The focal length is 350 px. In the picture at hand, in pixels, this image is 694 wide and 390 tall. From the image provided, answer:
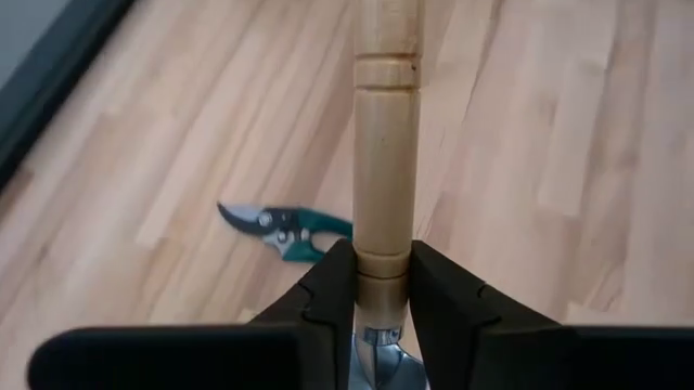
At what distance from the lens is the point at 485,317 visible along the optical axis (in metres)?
0.06

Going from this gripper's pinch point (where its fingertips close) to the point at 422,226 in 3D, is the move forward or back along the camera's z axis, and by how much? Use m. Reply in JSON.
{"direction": "forward", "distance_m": 0.222}

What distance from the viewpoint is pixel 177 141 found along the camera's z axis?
13.63 inches

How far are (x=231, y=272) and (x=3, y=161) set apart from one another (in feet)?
0.78

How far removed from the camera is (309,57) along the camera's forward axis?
380 millimetres

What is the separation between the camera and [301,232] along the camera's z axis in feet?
1.04

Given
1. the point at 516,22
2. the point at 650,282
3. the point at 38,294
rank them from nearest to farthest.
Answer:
1. the point at 38,294
2. the point at 650,282
3. the point at 516,22

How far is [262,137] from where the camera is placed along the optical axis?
0.35 metres

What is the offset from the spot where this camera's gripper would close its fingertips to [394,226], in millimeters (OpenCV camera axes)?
(2, -11, -16)

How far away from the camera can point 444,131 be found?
36.1 cm

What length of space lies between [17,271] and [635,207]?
0.58 m

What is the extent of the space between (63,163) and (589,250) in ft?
1.68

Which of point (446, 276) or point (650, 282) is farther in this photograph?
point (650, 282)

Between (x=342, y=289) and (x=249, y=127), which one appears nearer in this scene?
(x=342, y=289)

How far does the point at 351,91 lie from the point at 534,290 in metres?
0.26

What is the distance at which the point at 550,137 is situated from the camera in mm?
364

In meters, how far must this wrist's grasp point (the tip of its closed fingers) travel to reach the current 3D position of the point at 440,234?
0.23

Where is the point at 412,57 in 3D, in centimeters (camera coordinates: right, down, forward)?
(1.5, -3.3, 8.3)

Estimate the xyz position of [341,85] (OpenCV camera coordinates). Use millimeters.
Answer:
(-9, -120, 372)

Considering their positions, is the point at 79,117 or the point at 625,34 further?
the point at 625,34

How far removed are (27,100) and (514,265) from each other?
491 millimetres

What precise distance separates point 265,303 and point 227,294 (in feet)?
0.11

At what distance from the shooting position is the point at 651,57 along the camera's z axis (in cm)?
39.8

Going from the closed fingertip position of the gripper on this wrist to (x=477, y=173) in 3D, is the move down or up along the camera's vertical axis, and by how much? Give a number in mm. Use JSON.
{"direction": "up", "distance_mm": 43}

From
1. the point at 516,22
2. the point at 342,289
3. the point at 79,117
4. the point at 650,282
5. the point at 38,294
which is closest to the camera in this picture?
the point at 342,289

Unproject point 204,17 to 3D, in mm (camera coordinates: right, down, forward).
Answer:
(-163, -203, 390)

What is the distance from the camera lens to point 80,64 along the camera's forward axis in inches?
14.13
